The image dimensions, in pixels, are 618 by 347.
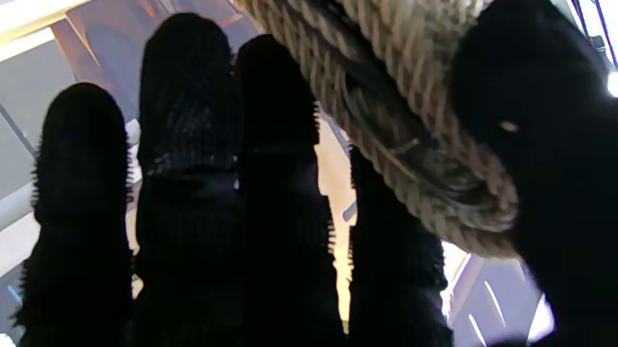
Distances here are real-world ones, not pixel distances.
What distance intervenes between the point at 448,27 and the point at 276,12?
0.118ft

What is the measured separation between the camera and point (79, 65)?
1.148ft

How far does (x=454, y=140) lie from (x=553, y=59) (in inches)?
0.97

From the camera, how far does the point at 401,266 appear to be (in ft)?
0.406

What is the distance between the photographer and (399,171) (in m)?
0.103

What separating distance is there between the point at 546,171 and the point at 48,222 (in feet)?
0.317

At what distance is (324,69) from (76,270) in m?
0.070

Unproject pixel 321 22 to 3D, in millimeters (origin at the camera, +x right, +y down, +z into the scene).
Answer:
(3, -32, 94)

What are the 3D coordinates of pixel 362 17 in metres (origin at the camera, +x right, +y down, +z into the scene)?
(0.010, -0.031, 0.089)

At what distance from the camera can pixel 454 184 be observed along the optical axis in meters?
0.099

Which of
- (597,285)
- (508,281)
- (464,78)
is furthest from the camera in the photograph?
(508,281)

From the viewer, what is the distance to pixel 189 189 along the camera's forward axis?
0.083 m

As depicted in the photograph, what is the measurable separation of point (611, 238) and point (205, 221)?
6.2 centimetres

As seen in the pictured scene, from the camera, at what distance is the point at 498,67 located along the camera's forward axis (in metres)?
0.076

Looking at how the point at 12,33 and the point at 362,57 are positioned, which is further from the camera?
the point at 12,33

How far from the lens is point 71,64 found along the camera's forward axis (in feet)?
1.136

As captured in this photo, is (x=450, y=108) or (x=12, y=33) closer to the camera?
(x=450, y=108)

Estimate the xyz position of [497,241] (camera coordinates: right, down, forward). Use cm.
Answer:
(3.8, 1.4, 9.8)

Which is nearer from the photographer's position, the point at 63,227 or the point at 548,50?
the point at 548,50

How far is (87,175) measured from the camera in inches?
3.83

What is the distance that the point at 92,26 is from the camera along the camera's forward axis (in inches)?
14.19

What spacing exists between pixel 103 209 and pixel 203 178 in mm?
32

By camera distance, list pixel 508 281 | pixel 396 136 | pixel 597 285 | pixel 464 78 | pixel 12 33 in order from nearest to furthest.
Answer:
pixel 597 285 < pixel 464 78 < pixel 396 136 < pixel 12 33 < pixel 508 281
